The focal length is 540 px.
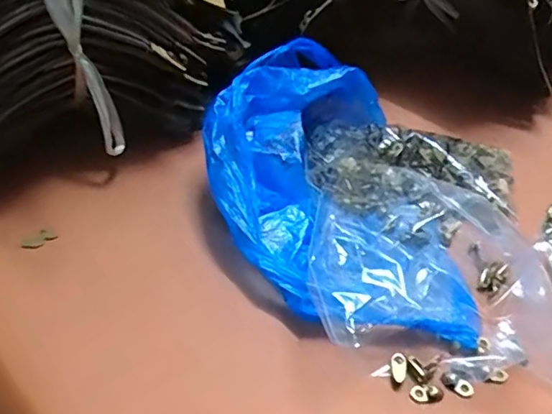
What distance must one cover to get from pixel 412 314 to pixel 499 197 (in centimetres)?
14.1

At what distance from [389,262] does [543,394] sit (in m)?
0.12

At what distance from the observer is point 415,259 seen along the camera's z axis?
14.64 inches

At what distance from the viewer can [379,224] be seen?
395 millimetres

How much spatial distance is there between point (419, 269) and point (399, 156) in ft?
0.33

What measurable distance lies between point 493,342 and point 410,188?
0.439ft

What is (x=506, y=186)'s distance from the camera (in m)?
0.42

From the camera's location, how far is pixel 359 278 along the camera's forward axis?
1.157 ft

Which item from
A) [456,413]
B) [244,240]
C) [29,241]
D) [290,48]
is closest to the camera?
[456,413]

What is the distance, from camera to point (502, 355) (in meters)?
0.32

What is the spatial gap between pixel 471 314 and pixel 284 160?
0.16 meters

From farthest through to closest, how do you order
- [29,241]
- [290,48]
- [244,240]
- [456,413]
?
[290,48] > [29,241] > [244,240] > [456,413]

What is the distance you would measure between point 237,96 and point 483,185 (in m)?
0.20

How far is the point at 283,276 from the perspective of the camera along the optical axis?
1.099 feet

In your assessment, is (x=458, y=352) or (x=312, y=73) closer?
(x=458, y=352)

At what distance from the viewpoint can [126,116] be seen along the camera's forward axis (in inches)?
16.95

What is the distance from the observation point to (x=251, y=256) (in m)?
0.34

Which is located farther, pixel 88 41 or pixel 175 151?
pixel 175 151

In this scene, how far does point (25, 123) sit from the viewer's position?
403 mm

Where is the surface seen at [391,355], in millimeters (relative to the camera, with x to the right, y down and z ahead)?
(68, 87, 317)

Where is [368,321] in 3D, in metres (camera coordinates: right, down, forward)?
(0.054, 0.068, 0.318)

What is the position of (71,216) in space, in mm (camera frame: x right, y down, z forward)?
(-152, 7, 401)

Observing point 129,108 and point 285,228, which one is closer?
point 285,228
